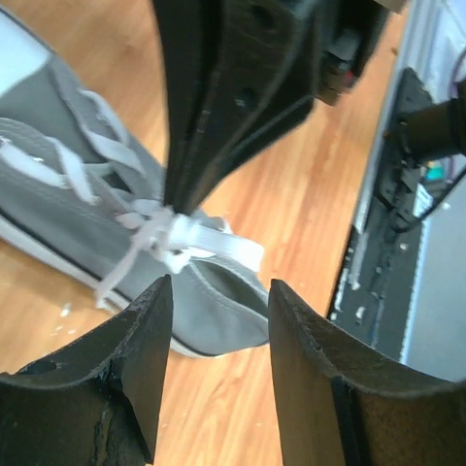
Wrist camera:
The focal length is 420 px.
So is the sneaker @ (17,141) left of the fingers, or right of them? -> Left
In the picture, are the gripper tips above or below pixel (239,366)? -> Above
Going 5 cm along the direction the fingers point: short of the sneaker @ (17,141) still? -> Yep
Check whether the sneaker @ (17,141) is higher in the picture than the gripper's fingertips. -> Yep
